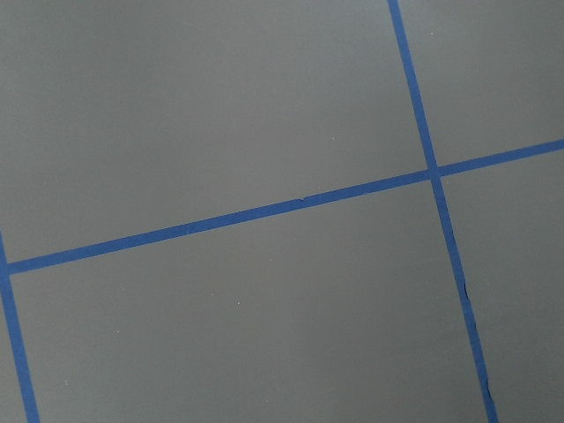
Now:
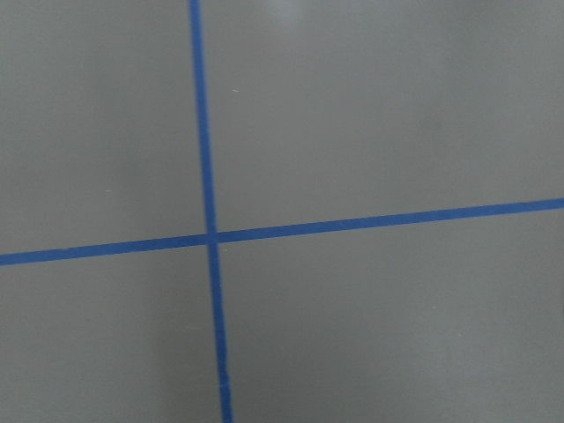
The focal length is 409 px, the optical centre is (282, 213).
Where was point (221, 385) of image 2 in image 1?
[462, 311]
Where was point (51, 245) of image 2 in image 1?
[289, 196]
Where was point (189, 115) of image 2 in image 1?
[398, 59]
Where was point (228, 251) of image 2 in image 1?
[450, 183]
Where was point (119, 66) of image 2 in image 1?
[329, 20]
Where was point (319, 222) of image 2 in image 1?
[526, 147]
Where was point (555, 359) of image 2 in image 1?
out of view
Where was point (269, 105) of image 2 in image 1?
[467, 44]
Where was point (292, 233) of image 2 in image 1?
[504, 160]
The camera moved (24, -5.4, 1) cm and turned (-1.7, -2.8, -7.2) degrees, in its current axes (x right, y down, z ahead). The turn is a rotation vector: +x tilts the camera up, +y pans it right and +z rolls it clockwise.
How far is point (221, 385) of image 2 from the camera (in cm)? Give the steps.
Match in image 1: (462, 311)
Lens distortion: small
Corrected for the turn = (462, 311) rotated by (1.7, 2.8, 7.2) degrees = (472, 324)
Parallax in x = 472 - 221 = 251 px
Pixels from centre = 472 - 282 = 190 px
Depth = (focal length · move right - pixels from centre · move ahead) / parallax = (409 · 24 - 190 · 1) / 251 = (9816 - 190) / 251 = 9626 / 251 = 38.4 cm
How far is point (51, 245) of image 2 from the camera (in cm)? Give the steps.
Match in image 1: (289, 196)
Lens distortion: small
Corrected for the turn = (289, 196) rotated by (1.7, 2.8, 7.2) degrees = (312, 186)
Parallax in x = 312 - 51 = 261 px
Pixels from centre = 312 - 282 = 30 px
Depth = (focal length · move right - pixels from centre · move ahead) / parallax = (409 · 24 - 30 · 1) / 261 = (9816 - 30) / 261 = 9786 / 261 = 37.5 cm
